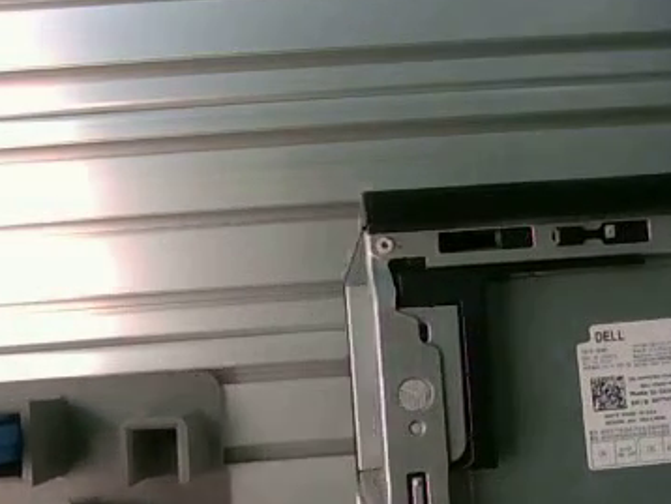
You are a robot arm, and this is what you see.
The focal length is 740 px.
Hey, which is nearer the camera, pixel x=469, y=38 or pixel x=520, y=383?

Pixel x=520, y=383

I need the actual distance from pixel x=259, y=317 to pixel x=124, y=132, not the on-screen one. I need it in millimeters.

117mm

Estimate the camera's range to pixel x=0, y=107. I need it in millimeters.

387mm

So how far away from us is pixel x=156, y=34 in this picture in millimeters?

394mm

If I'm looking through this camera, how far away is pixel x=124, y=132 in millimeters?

386mm

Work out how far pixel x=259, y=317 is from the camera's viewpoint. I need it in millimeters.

374mm

